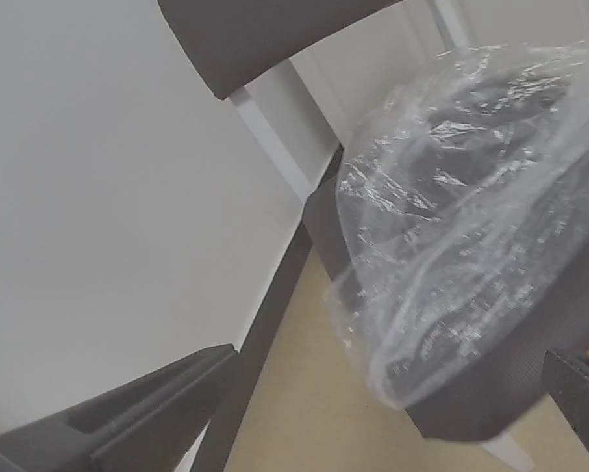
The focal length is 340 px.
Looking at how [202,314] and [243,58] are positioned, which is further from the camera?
[202,314]

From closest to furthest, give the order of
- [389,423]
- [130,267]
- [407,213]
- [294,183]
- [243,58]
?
[407,213] → [243,58] → [294,183] → [389,423] → [130,267]

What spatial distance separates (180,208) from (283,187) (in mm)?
372

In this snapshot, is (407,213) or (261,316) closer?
(407,213)

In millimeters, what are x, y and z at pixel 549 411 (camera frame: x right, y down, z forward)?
(398, 315, 429)

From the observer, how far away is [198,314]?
2.691ft

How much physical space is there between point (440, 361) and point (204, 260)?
73.8 cm

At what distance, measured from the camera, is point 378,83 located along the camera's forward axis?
78.7 cm

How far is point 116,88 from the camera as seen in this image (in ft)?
2.342

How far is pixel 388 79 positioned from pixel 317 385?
30.26 inches

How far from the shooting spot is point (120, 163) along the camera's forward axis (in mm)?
718

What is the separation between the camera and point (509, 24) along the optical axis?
53.2 cm

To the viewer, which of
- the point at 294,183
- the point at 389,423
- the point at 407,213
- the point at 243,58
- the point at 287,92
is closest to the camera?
the point at 407,213

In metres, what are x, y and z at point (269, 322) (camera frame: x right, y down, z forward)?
(-0.076, 0.244, 0.970)

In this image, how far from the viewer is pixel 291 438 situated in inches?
28.45

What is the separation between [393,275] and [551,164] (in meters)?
0.136

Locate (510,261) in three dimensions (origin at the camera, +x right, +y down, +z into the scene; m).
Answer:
(0.131, 0.019, 0.180)

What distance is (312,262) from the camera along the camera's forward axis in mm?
1103

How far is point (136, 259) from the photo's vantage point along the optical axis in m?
0.726

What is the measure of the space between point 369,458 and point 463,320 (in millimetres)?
557

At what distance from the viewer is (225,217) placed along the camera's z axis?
917mm

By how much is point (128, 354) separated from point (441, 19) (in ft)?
2.768
